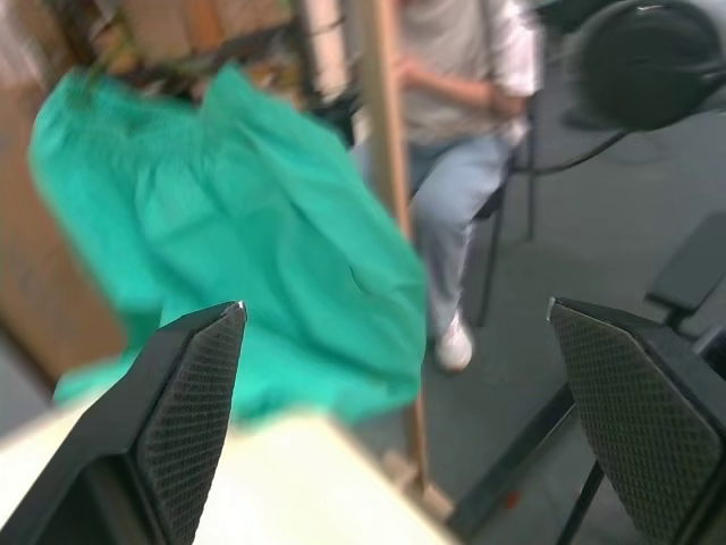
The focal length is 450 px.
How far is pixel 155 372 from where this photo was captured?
69 millimetres

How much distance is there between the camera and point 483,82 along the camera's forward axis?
0.99m

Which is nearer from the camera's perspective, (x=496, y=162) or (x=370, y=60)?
(x=370, y=60)

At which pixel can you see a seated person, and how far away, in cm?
(454, 172), 104.6 cm

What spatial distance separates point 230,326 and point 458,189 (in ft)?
3.27

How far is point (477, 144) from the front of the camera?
1073 mm

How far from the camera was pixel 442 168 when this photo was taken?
105.5 cm

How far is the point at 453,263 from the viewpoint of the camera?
1103 millimetres

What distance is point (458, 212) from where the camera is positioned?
1035 millimetres

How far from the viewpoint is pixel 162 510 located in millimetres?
63

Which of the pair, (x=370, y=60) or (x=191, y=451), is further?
(x=370, y=60)

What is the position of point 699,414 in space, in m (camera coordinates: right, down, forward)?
(0.047, 0.019, 0.062)

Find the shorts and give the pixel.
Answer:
(227,227)

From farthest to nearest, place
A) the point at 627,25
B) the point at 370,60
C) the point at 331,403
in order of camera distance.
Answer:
the point at 370,60 > the point at 331,403 > the point at 627,25

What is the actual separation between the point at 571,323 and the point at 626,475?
0.03 m

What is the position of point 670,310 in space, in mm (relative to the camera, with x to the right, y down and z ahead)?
(419, 48, 602)

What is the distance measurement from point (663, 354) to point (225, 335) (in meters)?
0.08

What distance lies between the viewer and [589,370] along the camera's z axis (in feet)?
0.29

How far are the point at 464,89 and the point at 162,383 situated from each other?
1047 mm
